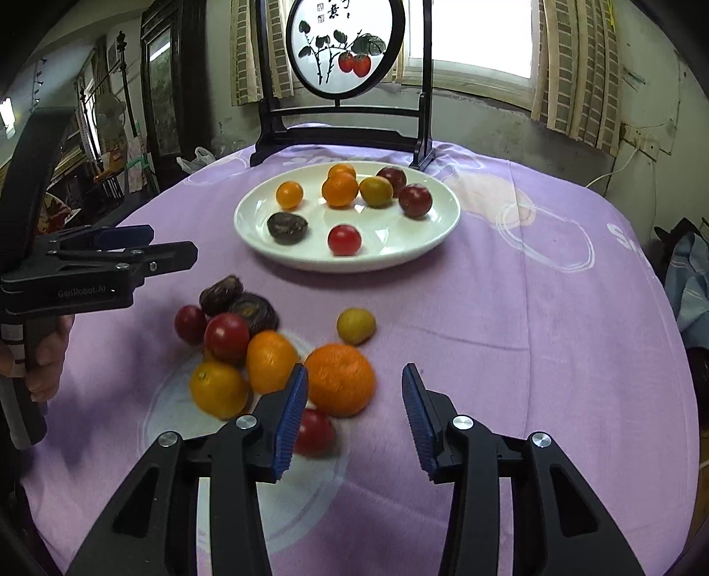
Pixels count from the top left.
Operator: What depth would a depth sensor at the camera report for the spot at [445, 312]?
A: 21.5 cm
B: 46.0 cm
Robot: A
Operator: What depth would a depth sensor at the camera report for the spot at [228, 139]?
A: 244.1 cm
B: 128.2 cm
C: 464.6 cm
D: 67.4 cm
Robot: B
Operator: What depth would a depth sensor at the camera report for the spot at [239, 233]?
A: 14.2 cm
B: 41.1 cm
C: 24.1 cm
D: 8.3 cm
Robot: C
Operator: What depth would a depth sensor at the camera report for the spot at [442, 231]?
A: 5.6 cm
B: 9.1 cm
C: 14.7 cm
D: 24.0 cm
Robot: D
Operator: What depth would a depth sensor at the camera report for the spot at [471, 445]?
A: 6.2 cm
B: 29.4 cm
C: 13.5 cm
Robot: A
